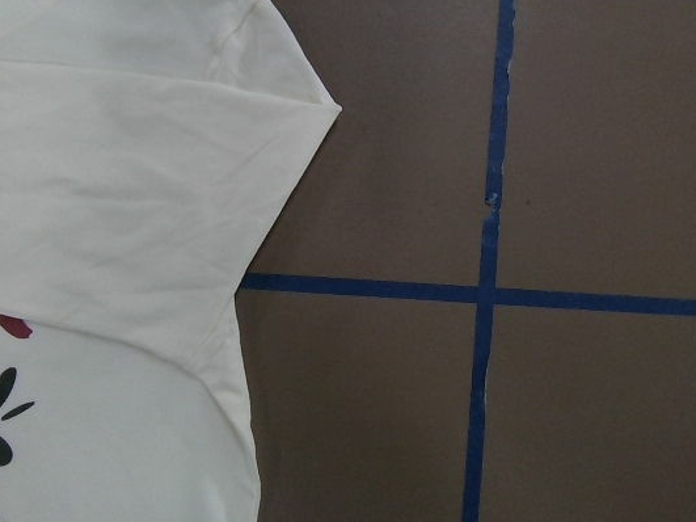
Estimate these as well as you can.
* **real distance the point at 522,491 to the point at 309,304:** 0.171 m.
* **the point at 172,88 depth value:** 0.363 m.
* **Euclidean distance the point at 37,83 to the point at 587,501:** 0.415 m.
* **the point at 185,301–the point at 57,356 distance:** 0.081 m.
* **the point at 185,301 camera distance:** 0.363 m.
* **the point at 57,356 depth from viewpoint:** 0.361 m.
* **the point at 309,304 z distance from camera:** 0.365 m.
